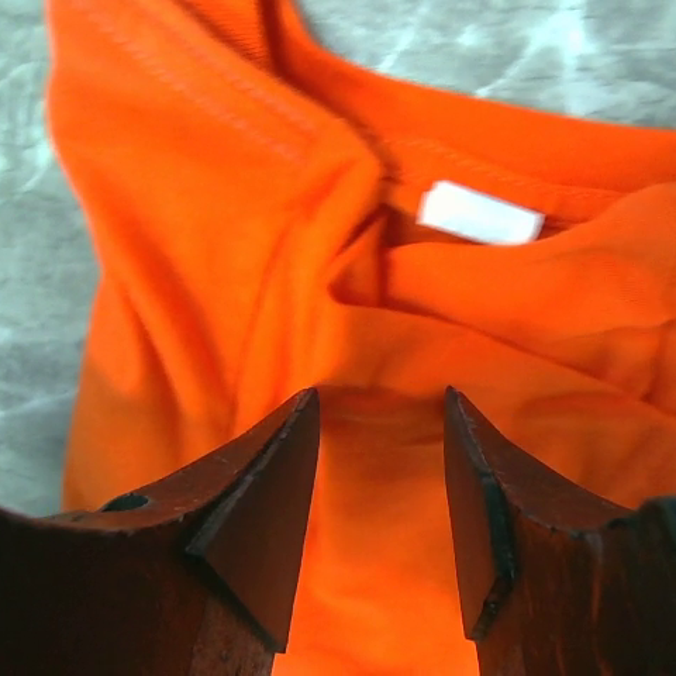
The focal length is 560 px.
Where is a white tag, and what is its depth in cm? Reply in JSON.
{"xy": [464, 211], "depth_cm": 13.8}
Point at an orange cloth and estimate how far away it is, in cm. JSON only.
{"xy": [651, 345], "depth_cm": 14.3}
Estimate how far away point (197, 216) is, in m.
0.15
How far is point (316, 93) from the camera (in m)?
0.15
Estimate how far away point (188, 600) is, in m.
0.06
